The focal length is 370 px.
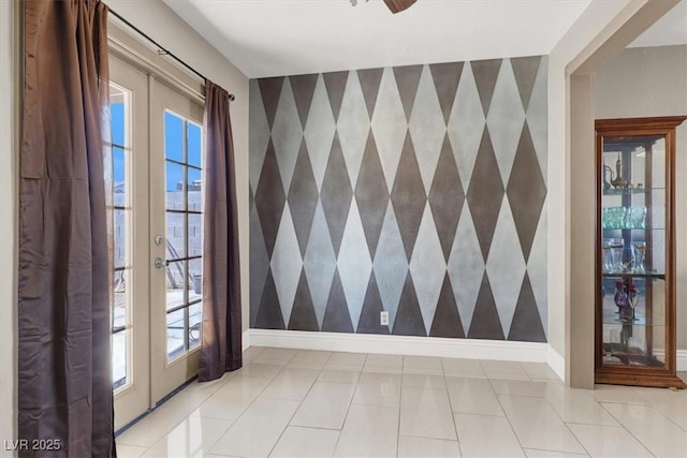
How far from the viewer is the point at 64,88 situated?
1.59 m

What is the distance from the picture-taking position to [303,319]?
3.61 metres

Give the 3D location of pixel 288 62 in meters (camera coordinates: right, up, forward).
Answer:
(-0.50, 1.50, 3.33)

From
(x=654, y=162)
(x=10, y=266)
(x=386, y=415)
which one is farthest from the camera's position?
(x=654, y=162)

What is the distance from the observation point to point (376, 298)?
3.48 meters

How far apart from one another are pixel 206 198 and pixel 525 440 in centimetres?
257

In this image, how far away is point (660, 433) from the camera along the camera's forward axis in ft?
6.89

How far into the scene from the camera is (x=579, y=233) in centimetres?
267

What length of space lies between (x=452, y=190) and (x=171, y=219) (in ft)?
7.68

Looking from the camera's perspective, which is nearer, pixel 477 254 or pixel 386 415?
pixel 386 415

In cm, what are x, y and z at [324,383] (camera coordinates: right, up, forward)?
(-14, -117, 280)

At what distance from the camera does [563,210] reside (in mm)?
2832

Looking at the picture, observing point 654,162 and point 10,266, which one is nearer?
point 10,266

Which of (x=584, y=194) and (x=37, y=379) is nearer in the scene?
(x=37, y=379)

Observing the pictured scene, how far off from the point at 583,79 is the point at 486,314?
201 centimetres

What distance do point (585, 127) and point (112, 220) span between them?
309cm

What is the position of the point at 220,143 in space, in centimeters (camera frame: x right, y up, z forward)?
(-95, 66, 285)

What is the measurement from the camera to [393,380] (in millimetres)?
2857

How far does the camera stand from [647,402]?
2.47 m

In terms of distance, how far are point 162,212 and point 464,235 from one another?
2.46 m

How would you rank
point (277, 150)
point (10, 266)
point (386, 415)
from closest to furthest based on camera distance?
1. point (10, 266)
2. point (386, 415)
3. point (277, 150)

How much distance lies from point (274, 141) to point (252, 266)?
1265 millimetres

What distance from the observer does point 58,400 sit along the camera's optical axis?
1.57 meters
